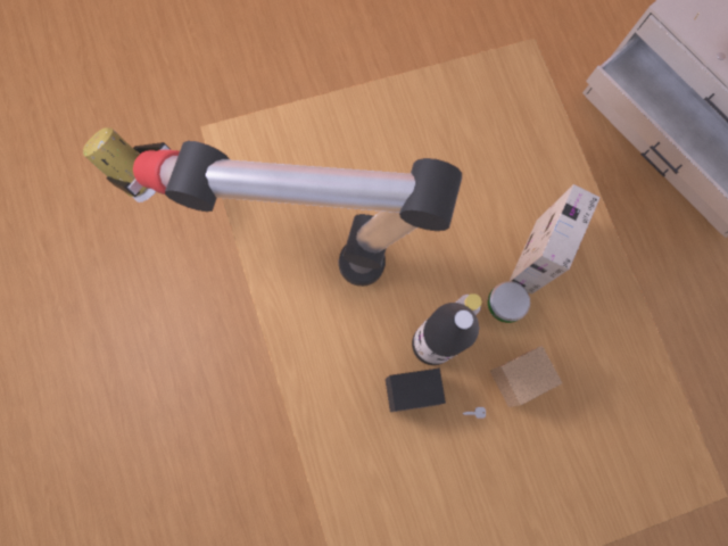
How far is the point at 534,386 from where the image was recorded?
1348 millimetres

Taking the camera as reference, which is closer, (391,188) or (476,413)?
(391,188)

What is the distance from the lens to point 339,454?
54.32 inches

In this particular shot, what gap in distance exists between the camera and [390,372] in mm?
1424

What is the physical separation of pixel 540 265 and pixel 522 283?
143 mm

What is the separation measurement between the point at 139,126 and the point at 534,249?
64.88 inches

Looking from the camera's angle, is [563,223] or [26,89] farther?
[26,89]

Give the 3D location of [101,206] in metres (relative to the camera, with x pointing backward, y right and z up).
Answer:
(-2.400, -0.900, 0.228)

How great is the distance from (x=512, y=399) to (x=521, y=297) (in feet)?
0.704

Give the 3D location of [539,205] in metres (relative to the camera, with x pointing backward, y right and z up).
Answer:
(-1.533, 0.389, 0.150)

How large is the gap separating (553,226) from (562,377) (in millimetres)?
345

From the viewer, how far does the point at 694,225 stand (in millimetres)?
2538

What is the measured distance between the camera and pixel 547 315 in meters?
1.476

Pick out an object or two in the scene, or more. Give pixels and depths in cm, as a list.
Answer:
- can (509,302): 144.0 cm
- box (415,390): 132.7 cm

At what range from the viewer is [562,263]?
1267mm

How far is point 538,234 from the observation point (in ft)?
4.626

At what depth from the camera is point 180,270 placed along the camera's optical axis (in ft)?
7.766

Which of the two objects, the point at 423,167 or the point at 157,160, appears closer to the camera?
the point at 423,167
